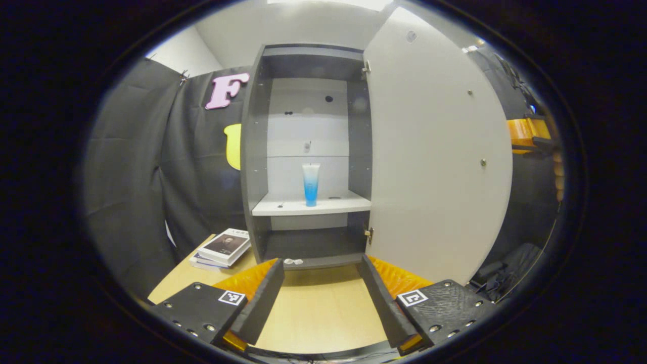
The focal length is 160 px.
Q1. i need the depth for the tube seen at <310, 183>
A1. around 18.7 inches

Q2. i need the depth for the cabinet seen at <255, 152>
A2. around 19.4 inches

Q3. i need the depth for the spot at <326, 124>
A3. around 28.2 inches

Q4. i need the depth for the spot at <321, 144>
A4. around 28.6 inches

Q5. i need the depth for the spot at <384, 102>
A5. around 14.0 inches

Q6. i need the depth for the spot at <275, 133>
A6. around 27.0 inches

